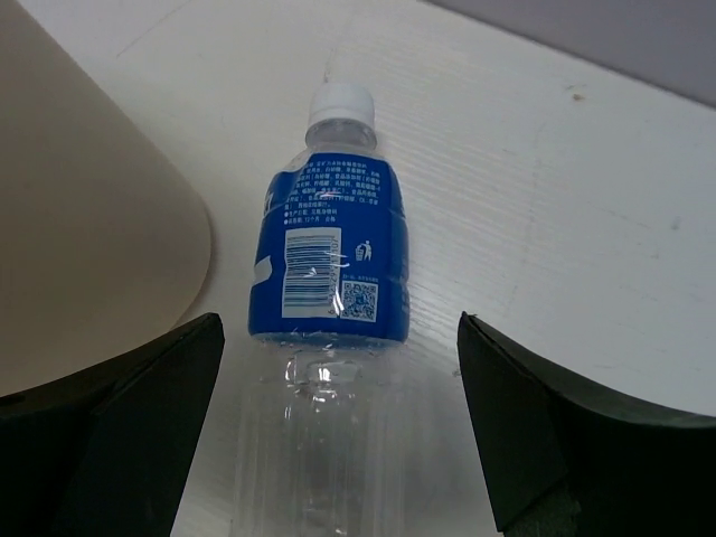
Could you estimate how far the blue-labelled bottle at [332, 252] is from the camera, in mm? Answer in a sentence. Relative to the camera, the blue-labelled bottle at [332, 252] sits at a depth of 157 mm.
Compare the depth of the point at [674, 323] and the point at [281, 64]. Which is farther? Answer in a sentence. When the point at [674, 323] and the point at [281, 64] are compared by camera distance, the farther is the point at [281, 64].
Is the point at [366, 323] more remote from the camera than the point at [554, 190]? no
